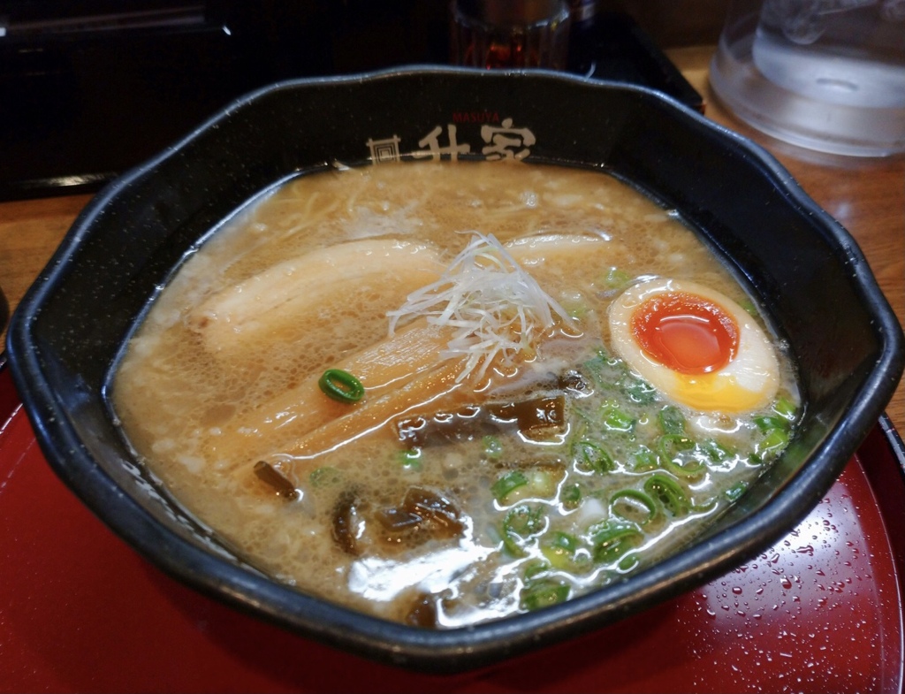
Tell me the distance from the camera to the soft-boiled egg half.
approximately 22.1 cm
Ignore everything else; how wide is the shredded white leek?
approximately 4.6 cm
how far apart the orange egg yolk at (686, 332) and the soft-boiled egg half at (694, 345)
approximately 0.5 cm
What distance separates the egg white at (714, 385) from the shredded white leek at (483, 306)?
approximately 5.9 cm
